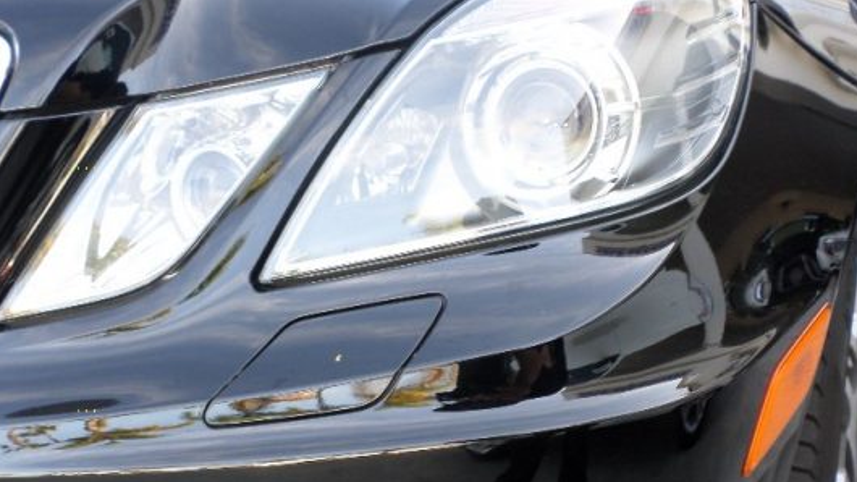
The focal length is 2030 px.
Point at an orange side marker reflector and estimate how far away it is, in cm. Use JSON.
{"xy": [788, 388], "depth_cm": 156.1}
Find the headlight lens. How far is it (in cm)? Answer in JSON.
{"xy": [537, 105], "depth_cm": 150.8}
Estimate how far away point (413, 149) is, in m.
1.50
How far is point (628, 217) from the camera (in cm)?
146.0
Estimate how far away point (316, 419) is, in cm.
142.1
